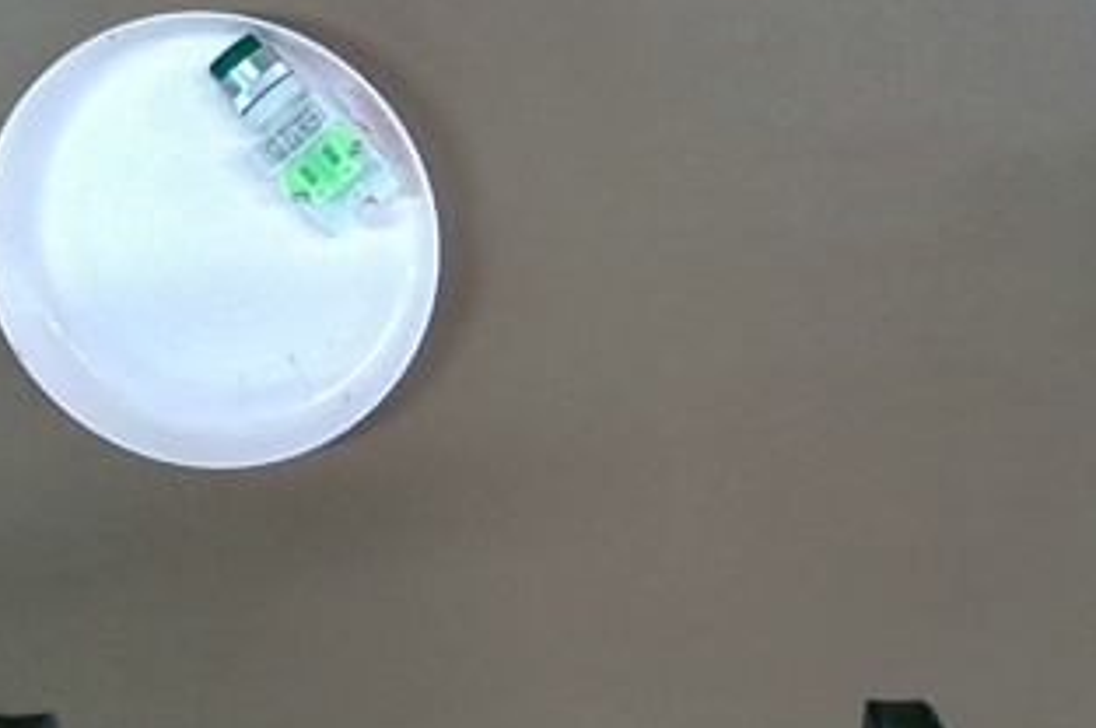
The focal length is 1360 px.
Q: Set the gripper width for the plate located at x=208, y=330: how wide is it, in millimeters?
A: about 184 mm
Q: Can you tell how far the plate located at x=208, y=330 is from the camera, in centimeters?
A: about 56.0 cm
